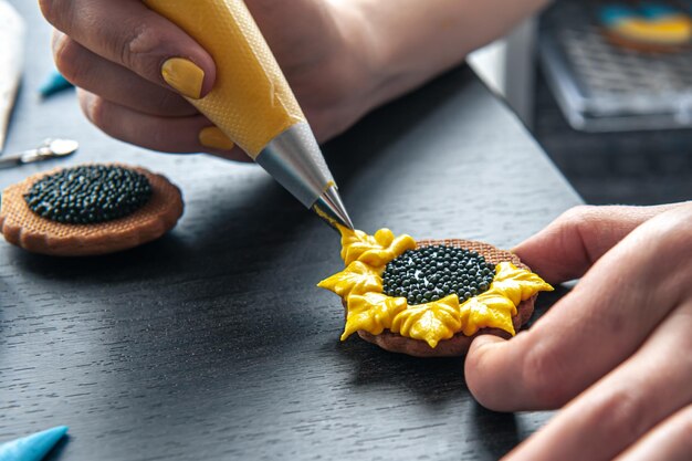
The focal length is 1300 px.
Input: In this picture, how far from the camera is the metal nozzle seen at (304, 173)? Tell me briefly.
Output: Approximately 35.5 centimeters.
Input: In this picture, how far from the camera is the black sprinkle center seen at (88, 195)? Tell me briefly.
Output: Approximately 38.6 centimeters.
Input: In this picture, how far from the camera is the surface at (311, 11)? Tell me briefly.
Output: Approximately 41.0 centimeters.
Input: In this picture, how far from the camera is the yellow decoration seen at (419, 315)? Tell me briefly.
Output: Approximately 32.3 centimeters.
Input: In this picture, how far from the camera is the sunflower-shaped cookie seen at (431, 292)? Tell me briefly.
Output: Approximately 33.3 centimeters.
Input: In this picture, how far from the camera is the surface at (587, 213)? Tell me briefly.
Output: Approximately 33.8 centimeters.
Input: What's the camera's distance to the surface at (457, 351)? Answer in a sentence.
Output: The camera is 32.0 centimeters from the surface at (457, 351).
Input: Quick check: how far is the yellow decoration seen at (419, 315) from the metal nozzle seen at (304, 173)? Tell me briefly.
Output: Somewhere around 5.7 centimeters.
